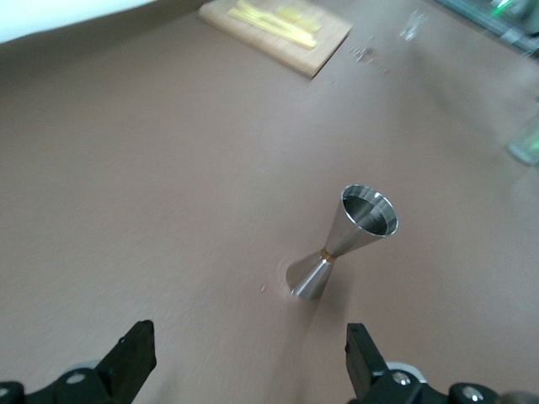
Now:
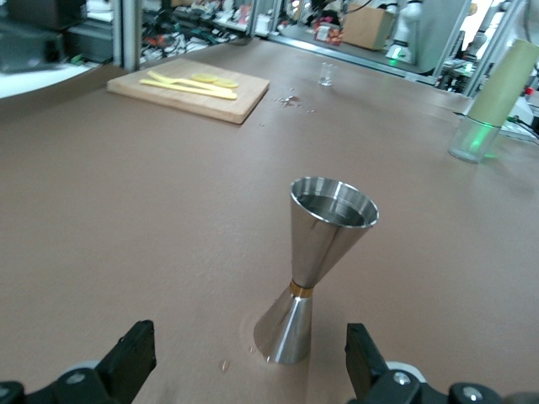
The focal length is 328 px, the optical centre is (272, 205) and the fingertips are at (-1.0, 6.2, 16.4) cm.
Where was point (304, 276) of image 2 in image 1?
[333, 249]
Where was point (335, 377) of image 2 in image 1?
[334, 317]
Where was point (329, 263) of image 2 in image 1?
[353, 248]
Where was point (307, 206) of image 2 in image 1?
[349, 205]
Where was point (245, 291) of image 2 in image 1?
[286, 240]
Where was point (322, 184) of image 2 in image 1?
[366, 191]
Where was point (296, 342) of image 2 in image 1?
[314, 287]
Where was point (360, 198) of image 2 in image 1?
[390, 211]
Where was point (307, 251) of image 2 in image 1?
[340, 235]
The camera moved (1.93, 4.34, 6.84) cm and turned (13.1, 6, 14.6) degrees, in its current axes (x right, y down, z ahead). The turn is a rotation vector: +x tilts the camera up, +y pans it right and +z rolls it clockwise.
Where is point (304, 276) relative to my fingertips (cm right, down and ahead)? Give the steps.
Same point in image 1: (333, 249)
Lens distortion: small
With the camera's turn undone = (333, 249) rotated by (-13.1, -6, -14.6) degrees = (320, 313)
Parallax in y = 313 - 276 = 37 px
Pixels from centre = 313 - 205 = 108 px
Depth = (focal length · move down - pixels from centre · move ahead) / parallax = (328 · 4.34 - 108 · 6.84) / 37 = (1423.52 - 738.72) / 37 = 684.8 / 37 = 18.5 cm
Right of the camera = (x - centre x) · depth / focal length = (304 - 272) · 18.5 / 328 = 1.8 cm
Down from the camera = (y - centre y) · depth / focal length = (276 - 205) · 18.5 / 328 = 4.0 cm
From the fingertips = (right, down, depth) - fingertips = (1.8, 4.0, 18.5) - (-1.0, 6.2, 16.4) = (2.8, -2.2, 2.1) cm
Would closing now pinch that exact spot? no
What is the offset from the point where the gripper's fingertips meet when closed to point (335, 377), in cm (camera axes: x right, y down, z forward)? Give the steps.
Same point in image 1: (334, 317)
Lens distortion: small, but the parallax is too slight for a reliable depth
Depth ≈ 21.0 cm
Right of the camera ≈ 4.1 cm
Down from the camera ≈ 11.2 cm
From the fingertips = (right, down, depth) - fingertips = (4.1, 11.2, 21.0) - (-1.0, 6.2, 16.4) = (5.1, 5.0, 4.6) cm
Would closing now pinch that exact spot? no
